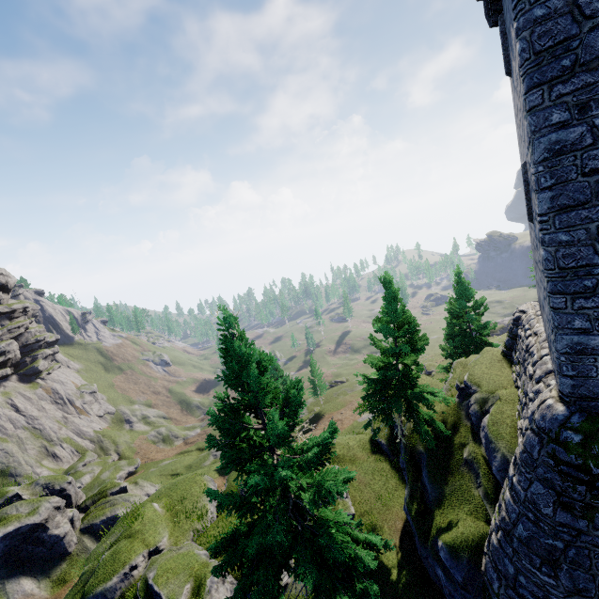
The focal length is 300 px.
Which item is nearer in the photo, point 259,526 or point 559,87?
point 559,87

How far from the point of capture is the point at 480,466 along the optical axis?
1301 cm

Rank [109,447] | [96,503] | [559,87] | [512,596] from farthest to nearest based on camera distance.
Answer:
[109,447] > [96,503] > [512,596] > [559,87]

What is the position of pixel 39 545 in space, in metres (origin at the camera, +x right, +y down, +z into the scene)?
(-18.66, 17.72, 21.58)

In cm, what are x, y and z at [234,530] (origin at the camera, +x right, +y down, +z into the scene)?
(-201, 718, 933)

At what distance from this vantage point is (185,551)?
14222 millimetres

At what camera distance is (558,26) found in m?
6.47

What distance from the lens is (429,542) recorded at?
1228 centimetres

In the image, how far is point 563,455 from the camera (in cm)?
784

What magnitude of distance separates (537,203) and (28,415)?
2981 inches

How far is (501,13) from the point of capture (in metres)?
11.2

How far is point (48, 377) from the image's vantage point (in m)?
63.1

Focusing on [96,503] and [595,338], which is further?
[96,503]

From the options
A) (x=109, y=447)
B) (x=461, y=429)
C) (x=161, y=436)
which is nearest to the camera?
(x=461, y=429)

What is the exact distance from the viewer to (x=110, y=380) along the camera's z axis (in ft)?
259

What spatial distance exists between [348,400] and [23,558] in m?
44.4

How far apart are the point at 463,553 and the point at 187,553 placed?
1187cm

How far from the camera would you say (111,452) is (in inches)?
2299

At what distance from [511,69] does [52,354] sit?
87.6 m

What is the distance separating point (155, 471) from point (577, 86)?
63149mm

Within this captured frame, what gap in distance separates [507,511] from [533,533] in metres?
0.96

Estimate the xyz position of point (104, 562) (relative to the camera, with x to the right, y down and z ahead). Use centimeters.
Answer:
(-935, 1265, 1442)
